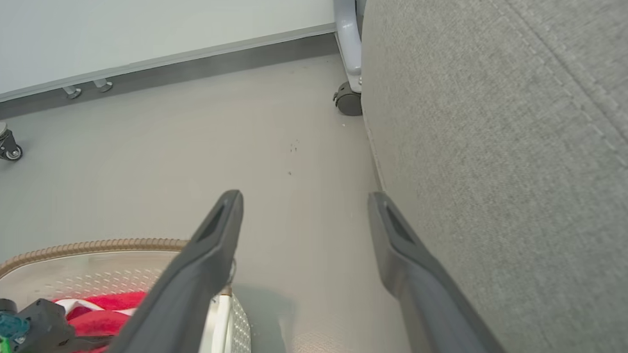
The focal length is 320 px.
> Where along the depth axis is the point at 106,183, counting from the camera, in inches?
22.2
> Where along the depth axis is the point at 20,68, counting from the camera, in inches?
24.5
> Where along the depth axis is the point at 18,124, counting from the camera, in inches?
28.3
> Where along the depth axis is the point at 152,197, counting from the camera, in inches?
20.9
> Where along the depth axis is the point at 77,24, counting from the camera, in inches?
22.5
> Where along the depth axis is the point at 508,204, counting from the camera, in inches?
5.3
